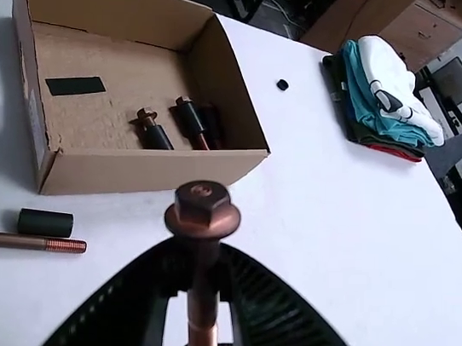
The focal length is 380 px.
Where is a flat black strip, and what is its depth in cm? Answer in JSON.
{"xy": [75, 86], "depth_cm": 34.7}
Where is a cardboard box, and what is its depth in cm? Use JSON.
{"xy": [152, 170], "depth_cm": 30.7}
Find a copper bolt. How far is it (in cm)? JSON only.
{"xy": [200, 216], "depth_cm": 10.7}
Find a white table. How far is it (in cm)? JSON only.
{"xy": [349, 241], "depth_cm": 45.6}
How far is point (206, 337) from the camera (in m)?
0.128
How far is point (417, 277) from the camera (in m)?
0.496
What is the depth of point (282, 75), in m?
0.559
